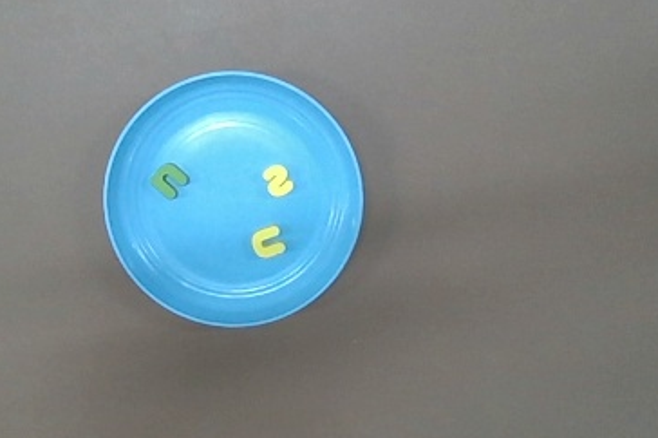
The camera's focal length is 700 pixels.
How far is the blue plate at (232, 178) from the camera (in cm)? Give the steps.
Actual size ≈ 19.7 cm
Opposite edges: (103, 199), (362, 199)
Size in the image = 362 - 103 = 259 px
Depth = focal length * actual size / size in the image = 700 * 19.7 / 259 = 53.2 cm
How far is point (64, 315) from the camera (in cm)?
57.2
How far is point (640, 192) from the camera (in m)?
0.565
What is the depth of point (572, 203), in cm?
56.5
